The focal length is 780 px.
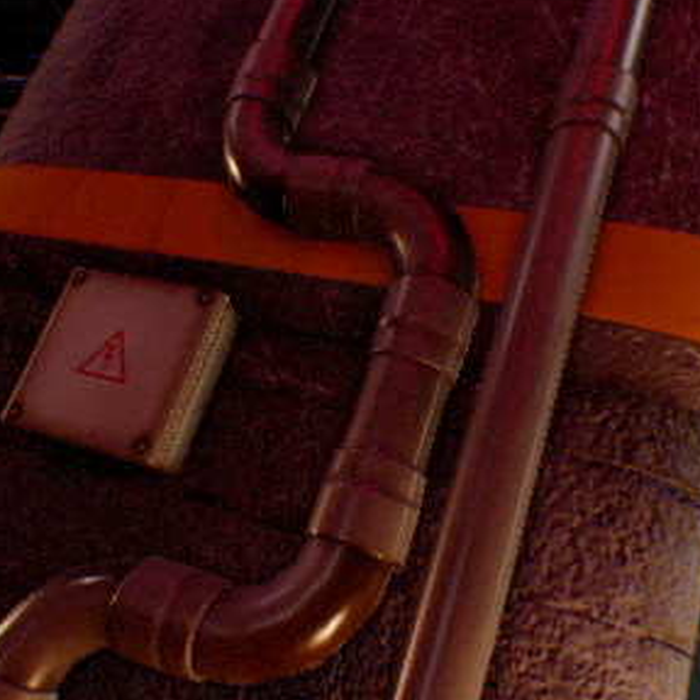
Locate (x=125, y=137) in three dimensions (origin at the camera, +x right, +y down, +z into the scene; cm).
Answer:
(-88, -83, 308)

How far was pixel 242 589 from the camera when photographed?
1914 mm

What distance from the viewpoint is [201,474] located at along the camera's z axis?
7.83 ft

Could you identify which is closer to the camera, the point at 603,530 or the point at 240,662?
the point at 240,662

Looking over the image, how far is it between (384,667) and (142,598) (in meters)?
0.64

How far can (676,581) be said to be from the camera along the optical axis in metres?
1.98

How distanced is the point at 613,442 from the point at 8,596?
1.87 meters

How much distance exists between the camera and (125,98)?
3181 mm

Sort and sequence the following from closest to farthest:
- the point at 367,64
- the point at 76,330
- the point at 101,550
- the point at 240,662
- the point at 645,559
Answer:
the point at 240,662
the point at 645,559
the point at 101,550
the point at 76,330
the point at 367,64

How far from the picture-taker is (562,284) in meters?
1.96

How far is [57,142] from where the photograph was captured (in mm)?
3191

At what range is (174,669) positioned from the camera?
6.14 ft

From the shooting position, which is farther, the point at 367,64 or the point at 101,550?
the point at 367,64

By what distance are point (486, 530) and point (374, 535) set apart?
0.86ft

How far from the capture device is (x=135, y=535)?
236cm

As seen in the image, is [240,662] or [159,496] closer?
[240,662]

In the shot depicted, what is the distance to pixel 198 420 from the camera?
2.46 meters

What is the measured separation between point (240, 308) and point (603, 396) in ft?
3.90

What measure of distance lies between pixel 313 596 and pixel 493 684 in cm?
52

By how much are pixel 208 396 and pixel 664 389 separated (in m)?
1.36

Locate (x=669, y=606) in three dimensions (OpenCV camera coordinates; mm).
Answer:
(801, 648, 1955)

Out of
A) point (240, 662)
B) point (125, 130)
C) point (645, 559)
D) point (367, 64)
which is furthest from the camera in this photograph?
point (125, 130)

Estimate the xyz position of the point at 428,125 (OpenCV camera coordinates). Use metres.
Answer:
(0.26, -0.75, 2.66)
